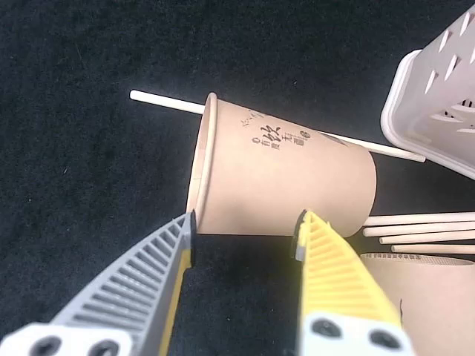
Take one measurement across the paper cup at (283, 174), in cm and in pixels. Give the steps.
True size ≈ 5.7 cm
Edges: (275, 235), (291, 123)
Size in the image = √((291 - 275)² + (235 - 123)²) = 113 px
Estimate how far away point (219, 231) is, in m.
0.16
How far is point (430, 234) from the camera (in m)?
0.21
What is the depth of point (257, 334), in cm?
20.3
